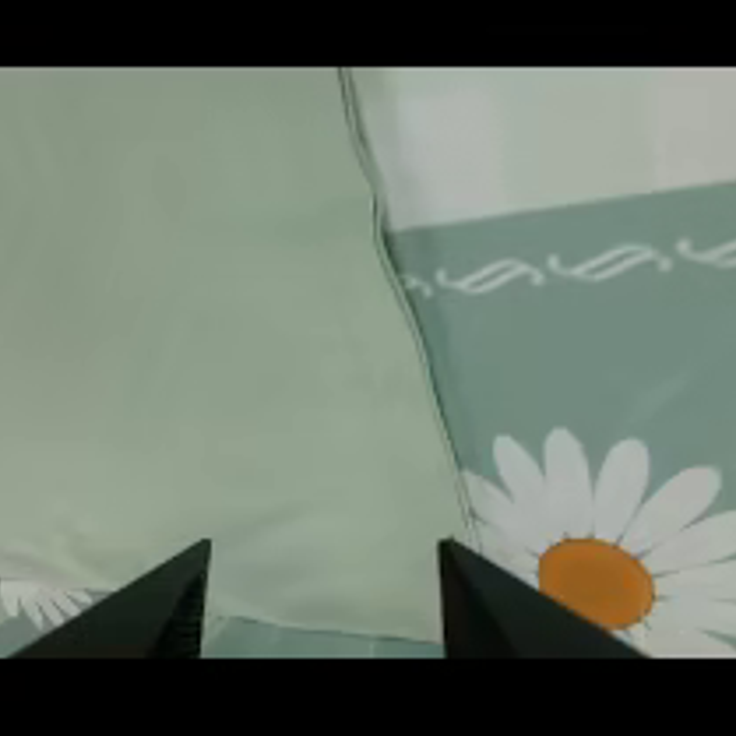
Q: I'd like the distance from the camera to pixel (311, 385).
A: Looks like 29.9 cm.
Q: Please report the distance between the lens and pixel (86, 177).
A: I'd say 30.1 cm.
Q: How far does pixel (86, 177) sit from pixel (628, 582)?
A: Straight line: 24.3 cm.
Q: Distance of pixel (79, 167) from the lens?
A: I'd estimate 30.0 cm.
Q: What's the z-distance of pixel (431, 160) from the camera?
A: About 24.5 cm.
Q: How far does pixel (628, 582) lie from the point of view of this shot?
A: The depth is 27.6 cm.
